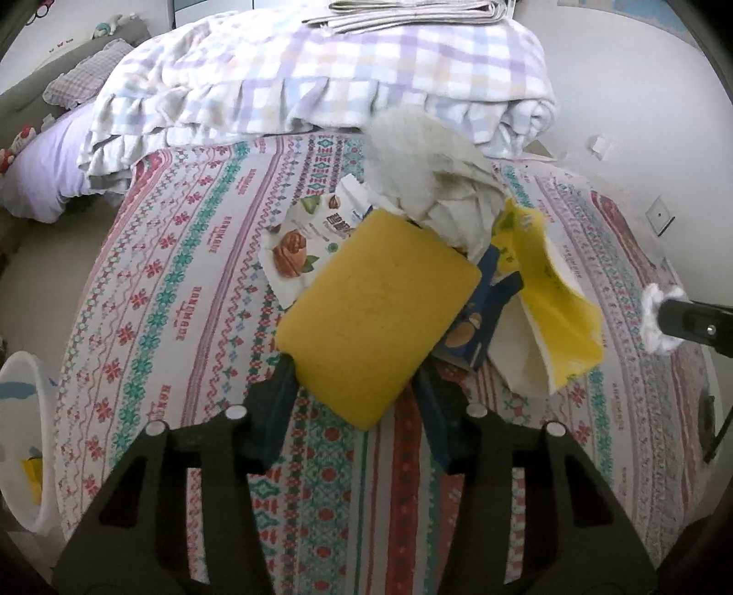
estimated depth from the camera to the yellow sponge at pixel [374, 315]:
11 centimetres
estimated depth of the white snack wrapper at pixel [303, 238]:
19 centimetres
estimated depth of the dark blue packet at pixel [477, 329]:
14 centimetres
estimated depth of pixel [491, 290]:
15 centimetres
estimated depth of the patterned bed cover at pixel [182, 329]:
15 centimetres
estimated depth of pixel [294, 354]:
11 centimetres
